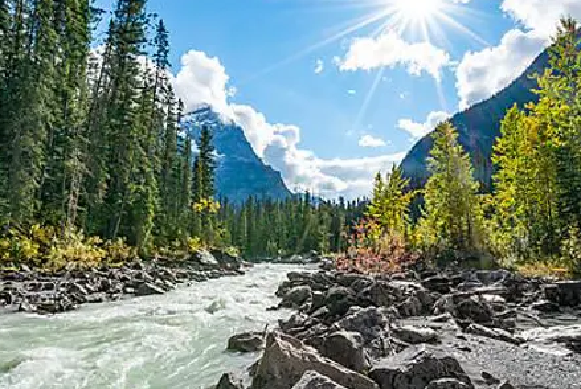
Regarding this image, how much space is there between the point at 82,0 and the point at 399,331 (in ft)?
114

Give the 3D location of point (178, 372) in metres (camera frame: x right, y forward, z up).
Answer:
(-2.06, 6.99, -3.24)

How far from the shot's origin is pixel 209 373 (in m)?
6.92

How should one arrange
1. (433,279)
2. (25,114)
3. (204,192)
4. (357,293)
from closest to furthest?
(357,293)
(433,279)
(25,114)
(204,192)

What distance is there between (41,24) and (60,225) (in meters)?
13.2

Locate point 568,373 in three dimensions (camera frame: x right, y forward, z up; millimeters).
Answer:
(3711, 5500, -2422)

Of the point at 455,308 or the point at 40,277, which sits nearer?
the point at 455,308

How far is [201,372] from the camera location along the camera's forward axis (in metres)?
7.00

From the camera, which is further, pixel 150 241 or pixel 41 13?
pixel 150 241

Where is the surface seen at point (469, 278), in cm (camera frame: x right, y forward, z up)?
(740, 1699, -355)

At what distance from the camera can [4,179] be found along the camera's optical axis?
22104 millimetres

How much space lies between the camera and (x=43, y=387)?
590cm

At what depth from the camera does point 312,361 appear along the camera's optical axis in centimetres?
449

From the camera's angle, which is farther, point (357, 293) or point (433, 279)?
point (433, 279)

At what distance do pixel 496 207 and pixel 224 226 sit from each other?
46214mm

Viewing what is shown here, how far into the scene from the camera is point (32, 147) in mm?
22391

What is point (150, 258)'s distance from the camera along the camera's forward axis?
3083 cm

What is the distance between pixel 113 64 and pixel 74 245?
1737 cm

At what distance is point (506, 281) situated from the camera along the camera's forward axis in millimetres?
13943

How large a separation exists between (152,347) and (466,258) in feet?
66.3

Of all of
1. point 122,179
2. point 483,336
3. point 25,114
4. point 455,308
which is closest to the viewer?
point 483,336

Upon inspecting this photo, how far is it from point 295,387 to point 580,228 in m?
18.9

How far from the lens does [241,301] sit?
16374 millimetres
